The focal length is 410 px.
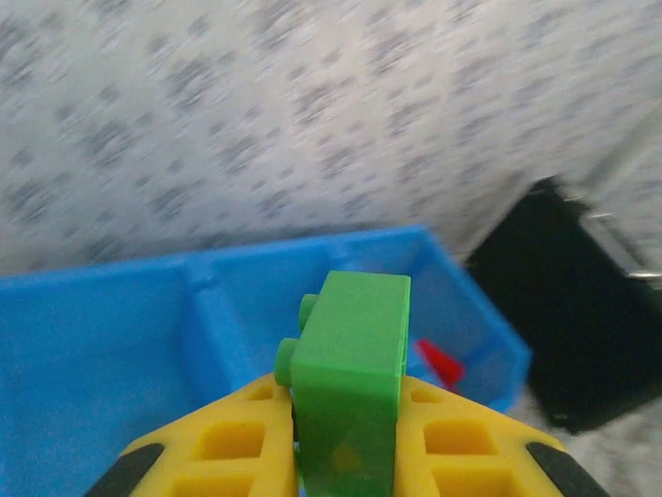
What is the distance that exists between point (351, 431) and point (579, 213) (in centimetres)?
53.5

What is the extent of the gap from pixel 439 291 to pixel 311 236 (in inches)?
7.15

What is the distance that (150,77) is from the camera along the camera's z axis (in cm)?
31.2

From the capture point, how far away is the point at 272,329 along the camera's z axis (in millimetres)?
467

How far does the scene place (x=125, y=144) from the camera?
0.34 meters

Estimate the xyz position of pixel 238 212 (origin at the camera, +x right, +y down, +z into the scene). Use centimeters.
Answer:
(-11.0, -4.1, 46.0)

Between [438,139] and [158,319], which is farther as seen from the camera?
[438,139]

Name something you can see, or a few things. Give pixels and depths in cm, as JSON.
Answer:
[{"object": "green brick", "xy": [350, 378], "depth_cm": 7.0}]

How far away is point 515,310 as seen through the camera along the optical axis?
1.919ft

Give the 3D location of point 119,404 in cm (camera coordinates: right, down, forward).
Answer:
(-19.0, 13.6, 35.3)

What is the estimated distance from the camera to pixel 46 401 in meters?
0.33

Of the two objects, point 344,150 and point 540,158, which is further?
point 540,158

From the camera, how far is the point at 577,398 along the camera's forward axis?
494 millimetres

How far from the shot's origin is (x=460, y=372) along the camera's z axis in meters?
0.50

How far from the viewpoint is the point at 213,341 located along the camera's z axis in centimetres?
32.3

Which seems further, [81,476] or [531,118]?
[531,118]

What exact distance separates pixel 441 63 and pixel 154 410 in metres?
0.44

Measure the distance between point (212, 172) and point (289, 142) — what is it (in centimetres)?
8.2
